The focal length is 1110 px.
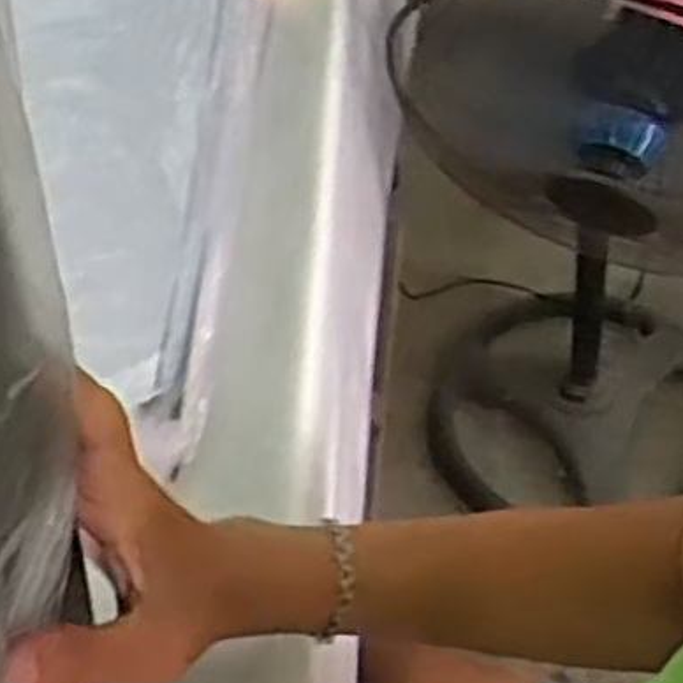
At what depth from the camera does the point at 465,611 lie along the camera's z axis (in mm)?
451

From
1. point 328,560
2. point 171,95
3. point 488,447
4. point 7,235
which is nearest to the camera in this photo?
point 7,235

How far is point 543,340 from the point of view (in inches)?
65.75

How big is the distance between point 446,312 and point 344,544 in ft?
4.485

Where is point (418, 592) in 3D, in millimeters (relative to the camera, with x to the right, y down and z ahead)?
(30, 98, 439)

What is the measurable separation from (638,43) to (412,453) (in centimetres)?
85.8

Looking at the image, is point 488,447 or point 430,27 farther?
point 488,447

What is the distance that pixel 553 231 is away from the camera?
1.028m

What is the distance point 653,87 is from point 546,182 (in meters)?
0.119

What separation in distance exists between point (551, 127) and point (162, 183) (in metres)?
0.415

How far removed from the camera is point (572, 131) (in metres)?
0.934

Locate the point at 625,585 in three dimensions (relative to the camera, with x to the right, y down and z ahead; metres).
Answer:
(0.115, 0.099, 0.448)

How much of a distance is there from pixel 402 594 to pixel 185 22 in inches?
17.42

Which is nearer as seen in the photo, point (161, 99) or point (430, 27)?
point (161, 99)

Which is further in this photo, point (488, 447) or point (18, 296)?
point (488, 447)

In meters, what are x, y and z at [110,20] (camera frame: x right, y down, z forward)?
(-0.151, -0.211, 0.728)

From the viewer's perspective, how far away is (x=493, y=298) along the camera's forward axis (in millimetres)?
1766

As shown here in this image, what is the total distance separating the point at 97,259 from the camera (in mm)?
596

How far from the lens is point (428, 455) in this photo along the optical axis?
1.601 m

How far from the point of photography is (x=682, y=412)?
5.033 feet

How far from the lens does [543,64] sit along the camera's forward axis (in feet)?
2.841

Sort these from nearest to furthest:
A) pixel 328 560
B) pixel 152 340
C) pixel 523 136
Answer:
pixel 328 560 → pixel 152 340 → pixel 523 136

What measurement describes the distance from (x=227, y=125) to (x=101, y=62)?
0.104 meters
